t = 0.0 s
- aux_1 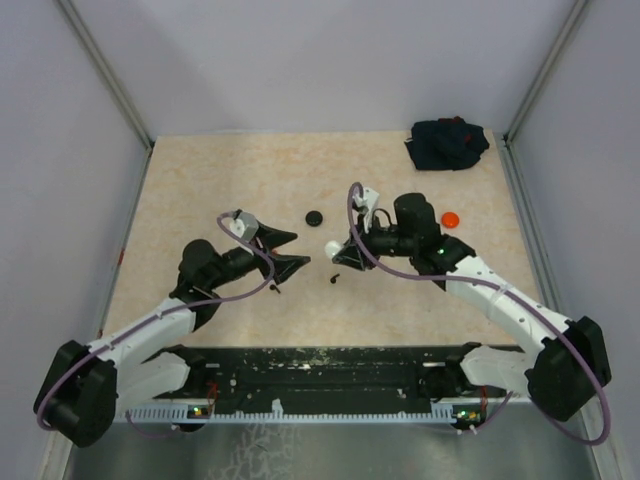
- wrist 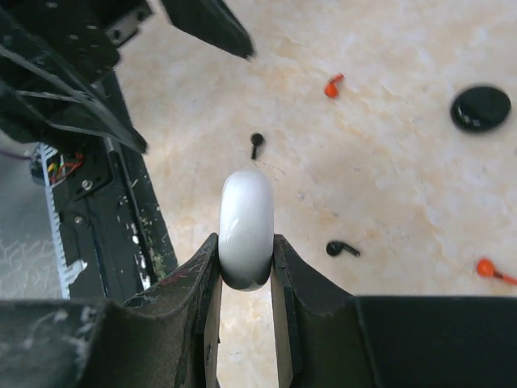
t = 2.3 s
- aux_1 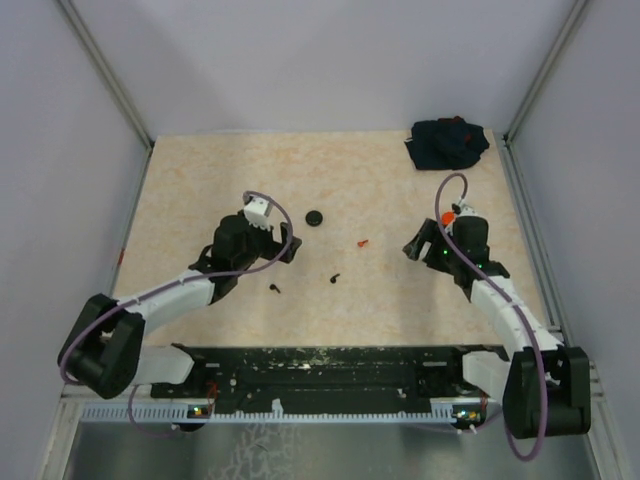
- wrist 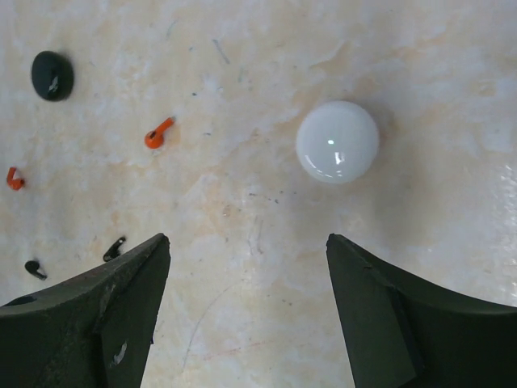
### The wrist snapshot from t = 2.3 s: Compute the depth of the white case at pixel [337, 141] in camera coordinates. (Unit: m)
Around 0.18m.

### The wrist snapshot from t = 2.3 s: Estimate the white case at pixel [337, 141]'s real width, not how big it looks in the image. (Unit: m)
Around 0.05m.

